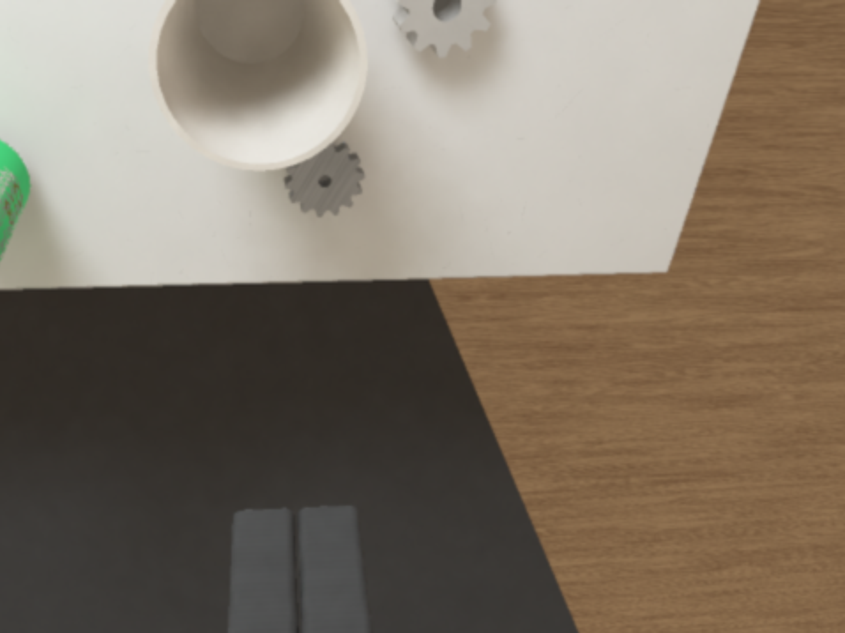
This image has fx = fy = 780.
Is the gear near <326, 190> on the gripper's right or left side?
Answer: Right
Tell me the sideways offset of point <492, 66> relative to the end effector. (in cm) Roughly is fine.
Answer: Right by 11 cm
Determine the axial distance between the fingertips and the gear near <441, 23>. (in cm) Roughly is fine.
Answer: About 30 cm
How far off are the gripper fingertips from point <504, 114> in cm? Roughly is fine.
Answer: About 35 cm
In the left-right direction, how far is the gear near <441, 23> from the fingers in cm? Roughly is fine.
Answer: Right by 8 cm
